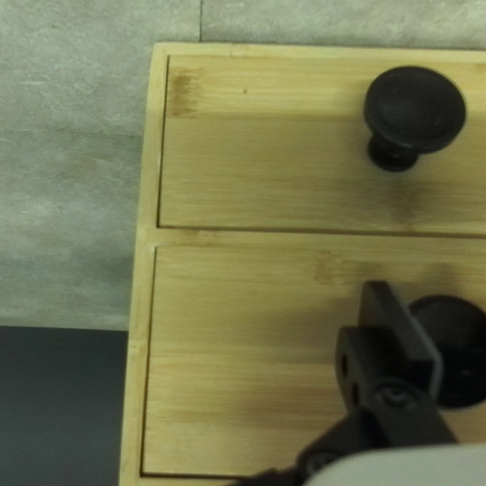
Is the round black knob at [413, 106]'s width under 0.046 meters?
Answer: yes
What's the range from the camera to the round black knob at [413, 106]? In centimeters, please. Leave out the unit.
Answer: 17.9
